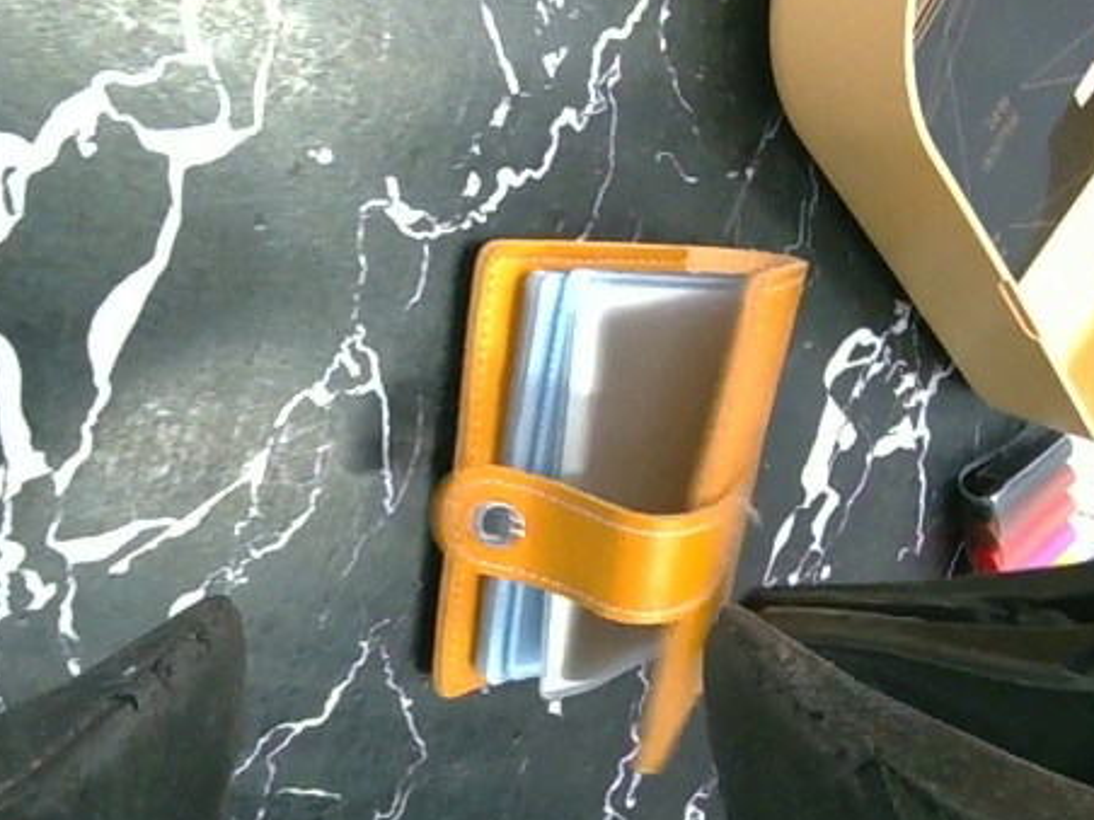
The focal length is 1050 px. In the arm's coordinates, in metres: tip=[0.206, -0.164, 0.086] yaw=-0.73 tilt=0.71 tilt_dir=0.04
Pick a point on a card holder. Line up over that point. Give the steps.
Card holder: at (637, 567)
Spot straight below the gripper: (278, 458)
Gap right in the image: about 0.047 m
Gap up in the image: about -0.012 m
Image right, in the arm's axes = (cos(yaw), sin(yaw)) = (cos(-0.73), sin(-0.73)) = (0.745, -0.667)
Image up, in the arm's axes = (-sin(yaw), cos(yaw)) = (0.667, 0.745)
Move = gap right * image right + gap up * image up = 0.047 * (0.745, -0.667) + (-0.012) * (0.667, 0.745) = (0.027, -0.040) m
Goal = tip + move = (0.206, -0.164) + (0.027, -0.040) = (0.233, -0.204) m
Length of the move = sqrt(0.027^2 + (-0.040)^2) = 0.048 m
Lined up to begin with (within 0.02 m)? 0.048 >= 0.02, so no
